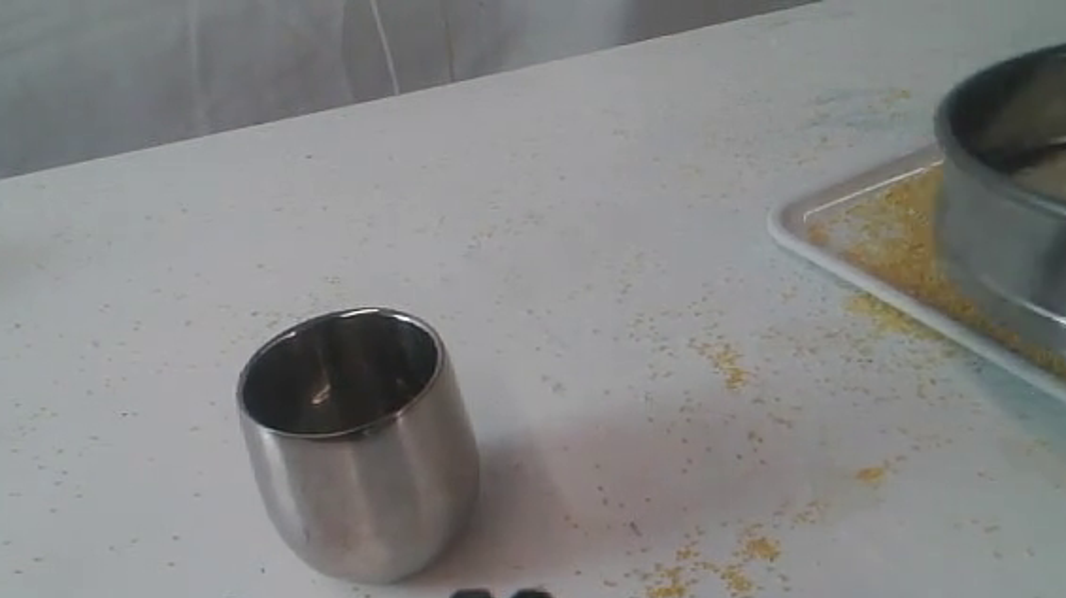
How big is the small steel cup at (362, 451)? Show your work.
Actual size ≈ 9.1 cm
Endpoints: (320, 318), (402, 577)
Size in the image = √((402 − 320)² + (577 − 318)²) = 272 px
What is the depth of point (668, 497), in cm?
33.3
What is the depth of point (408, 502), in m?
0.287
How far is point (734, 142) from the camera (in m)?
0.548
